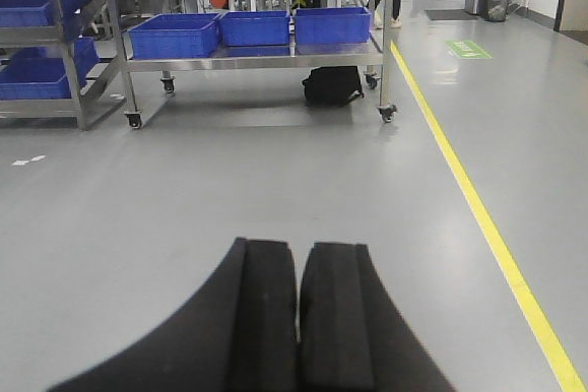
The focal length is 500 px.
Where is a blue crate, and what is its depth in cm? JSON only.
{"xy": [177, 36], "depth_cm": 270.7}
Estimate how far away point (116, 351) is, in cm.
132.7
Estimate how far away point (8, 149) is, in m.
2.58
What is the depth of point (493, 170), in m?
2.21
